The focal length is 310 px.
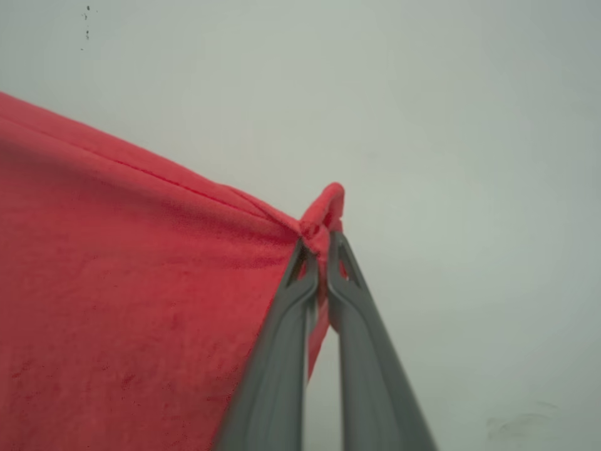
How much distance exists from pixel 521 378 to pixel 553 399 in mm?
61

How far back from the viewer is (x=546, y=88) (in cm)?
28.7

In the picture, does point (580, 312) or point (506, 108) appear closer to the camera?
point (506, 108)

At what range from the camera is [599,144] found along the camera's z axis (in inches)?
11.50

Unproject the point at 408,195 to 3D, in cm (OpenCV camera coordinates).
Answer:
(12.3, -3.4, 34.1)

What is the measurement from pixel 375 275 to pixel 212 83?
0.293 metres

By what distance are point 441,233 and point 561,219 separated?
13.4cm

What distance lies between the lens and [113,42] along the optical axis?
1.149 ft

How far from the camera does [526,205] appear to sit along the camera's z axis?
323 mm

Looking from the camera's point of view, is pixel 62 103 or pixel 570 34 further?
pixel 62 103

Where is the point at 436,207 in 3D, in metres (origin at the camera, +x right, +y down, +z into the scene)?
(0.156, -0.021, 0.339)

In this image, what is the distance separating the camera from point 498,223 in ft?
1.093

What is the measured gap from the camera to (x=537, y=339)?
1.189 ft

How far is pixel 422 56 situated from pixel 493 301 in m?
0.295

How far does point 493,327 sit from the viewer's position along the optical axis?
367 millimetres

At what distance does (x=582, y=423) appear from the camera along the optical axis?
38.6cm

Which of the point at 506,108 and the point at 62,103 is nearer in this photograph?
the point at 506,108

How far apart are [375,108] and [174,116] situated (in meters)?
0.229

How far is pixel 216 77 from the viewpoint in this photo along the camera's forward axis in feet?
1.122

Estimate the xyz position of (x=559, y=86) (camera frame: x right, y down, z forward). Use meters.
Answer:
(0.264, -0.142, 0.285)

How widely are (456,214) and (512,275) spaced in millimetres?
104
